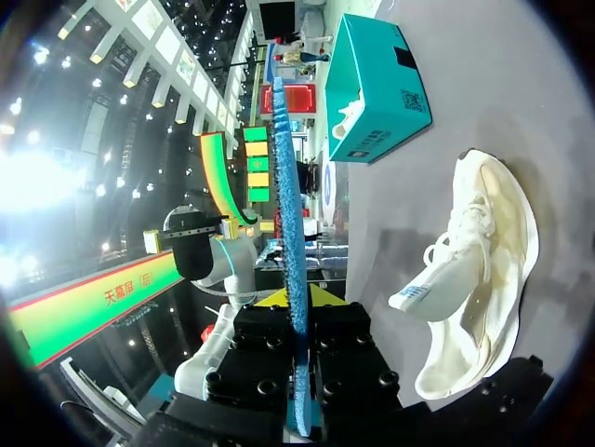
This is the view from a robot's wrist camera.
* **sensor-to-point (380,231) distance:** 2 ft
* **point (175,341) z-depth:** 16 ft
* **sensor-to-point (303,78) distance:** 23 ft
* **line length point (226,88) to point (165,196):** 19 ft
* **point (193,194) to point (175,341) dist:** 19 ft
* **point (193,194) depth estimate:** 23 ft
